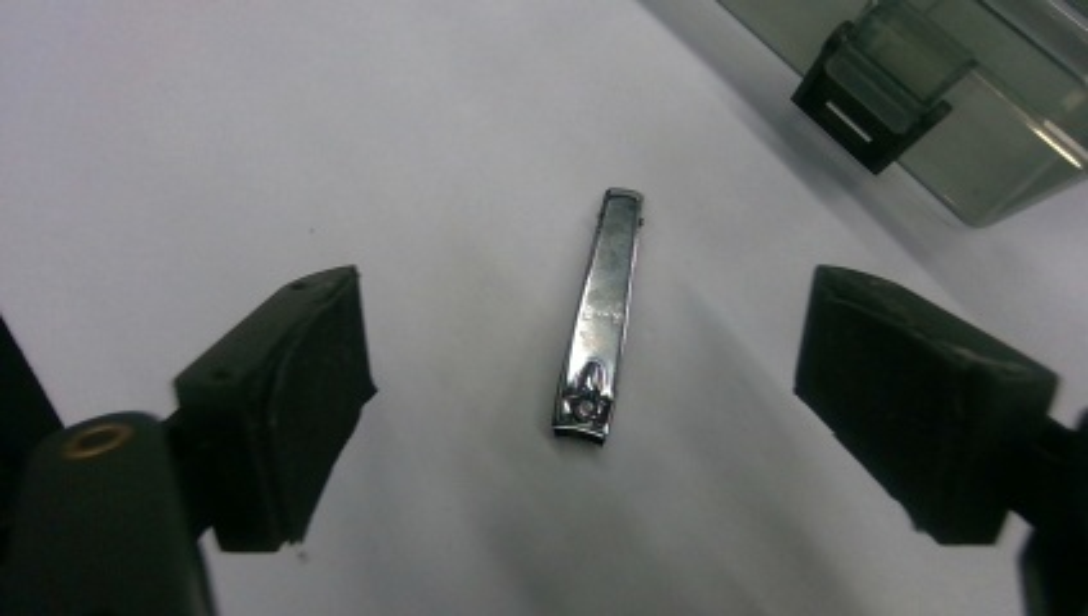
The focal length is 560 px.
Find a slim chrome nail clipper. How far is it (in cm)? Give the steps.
Location: (596, 319)
Opposite edges: (578, 435), (627, 191)
Span in the image = √((627 − 578)² + (435 − 191)²) = 249 px
Real span ≈ 5.6 cm
Distance from the camera = focal length × real span ÷ span in the image = 560 × 5.6 ÷ 249 = 12.6 cm
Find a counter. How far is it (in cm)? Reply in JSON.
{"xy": [257, 142], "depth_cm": 13.8}
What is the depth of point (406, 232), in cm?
13.0
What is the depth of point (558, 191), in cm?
13.1
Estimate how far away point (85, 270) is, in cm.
13.2
